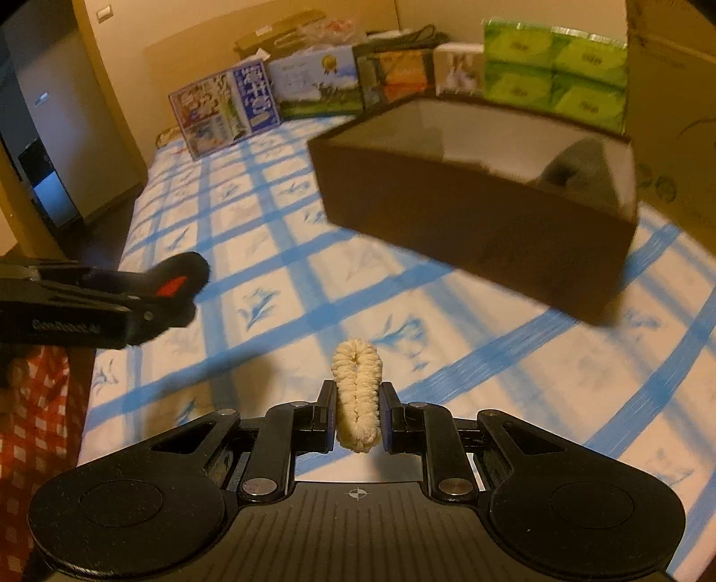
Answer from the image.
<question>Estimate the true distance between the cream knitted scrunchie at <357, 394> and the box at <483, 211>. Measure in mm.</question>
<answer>Around 201 mm.</answer>
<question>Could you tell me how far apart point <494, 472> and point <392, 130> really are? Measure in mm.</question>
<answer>They're about 483 mm apart.</answer>
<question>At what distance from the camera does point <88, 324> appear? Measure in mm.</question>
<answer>Around 107 mm.</answer>
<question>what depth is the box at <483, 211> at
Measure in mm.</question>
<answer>I'd say 259 mm.</answer>
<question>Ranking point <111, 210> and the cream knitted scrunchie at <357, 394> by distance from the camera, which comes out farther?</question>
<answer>I'd go with point <111, 210>.</answer>
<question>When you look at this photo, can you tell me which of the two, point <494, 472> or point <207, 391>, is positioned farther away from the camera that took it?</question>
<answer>Point <207, 391> is further away.</answer>
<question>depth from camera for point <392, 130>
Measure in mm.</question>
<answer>Approximately 444 mm.</answer>
